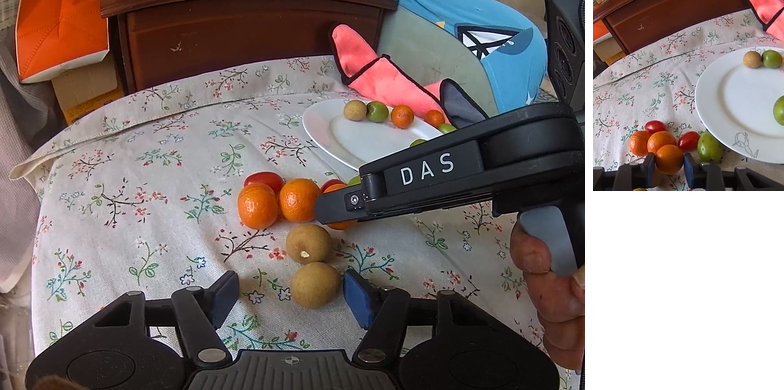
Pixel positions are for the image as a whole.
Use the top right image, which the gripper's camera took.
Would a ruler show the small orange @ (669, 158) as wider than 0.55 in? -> Yes.
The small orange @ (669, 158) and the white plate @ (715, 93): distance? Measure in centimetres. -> 11.9 cm.
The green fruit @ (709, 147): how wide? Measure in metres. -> 0.030 m.
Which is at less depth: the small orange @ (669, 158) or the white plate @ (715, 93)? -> The small orange.
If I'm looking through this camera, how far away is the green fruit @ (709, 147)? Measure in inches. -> 6.2 in.
